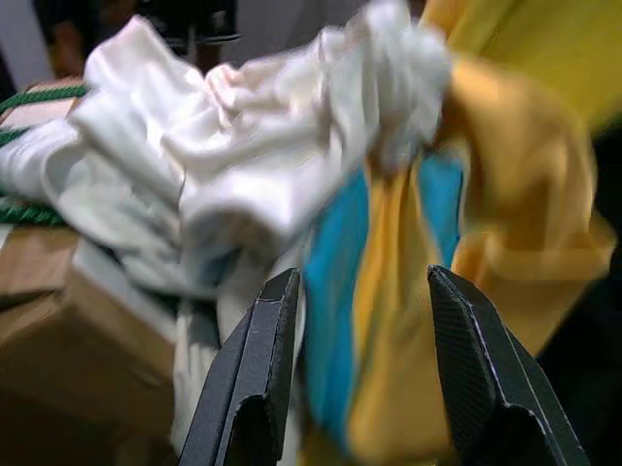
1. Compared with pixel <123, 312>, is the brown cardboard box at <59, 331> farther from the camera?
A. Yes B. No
B
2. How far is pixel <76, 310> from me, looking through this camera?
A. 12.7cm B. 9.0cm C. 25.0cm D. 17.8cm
A
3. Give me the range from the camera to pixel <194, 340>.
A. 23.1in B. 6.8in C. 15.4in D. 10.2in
B
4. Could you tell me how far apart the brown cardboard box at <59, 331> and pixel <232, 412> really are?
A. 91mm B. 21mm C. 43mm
A
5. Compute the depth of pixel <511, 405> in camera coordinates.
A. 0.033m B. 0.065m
B
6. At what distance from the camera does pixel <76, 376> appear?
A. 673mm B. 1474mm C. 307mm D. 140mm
D
